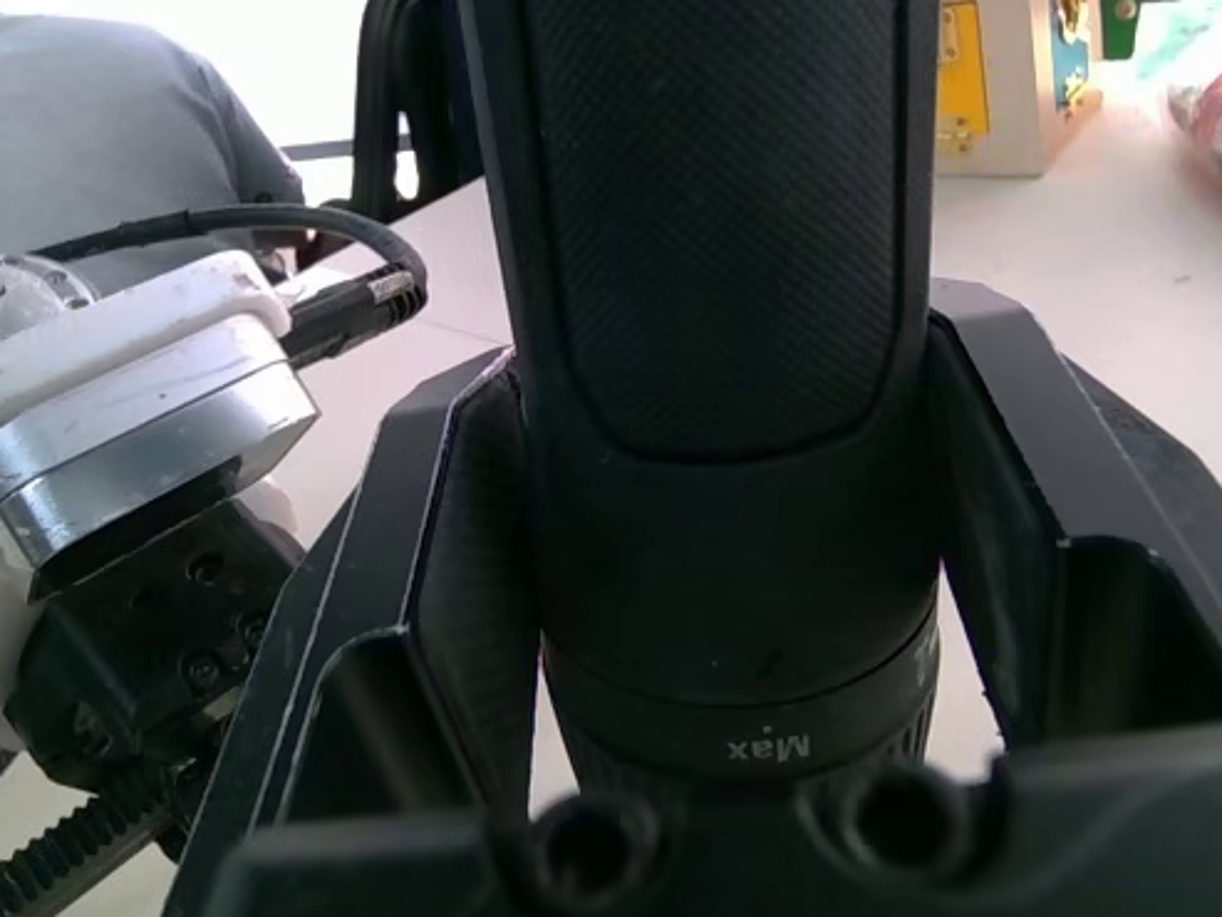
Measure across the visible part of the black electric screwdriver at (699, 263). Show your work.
True span ≈ 3.1 cm
Edge pixels: (504, 263), (925, 263)
Apparent span = 925 - 504 = 421 px
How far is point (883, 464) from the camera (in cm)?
7.6
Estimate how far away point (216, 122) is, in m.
1.237
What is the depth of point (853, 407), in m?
0.072
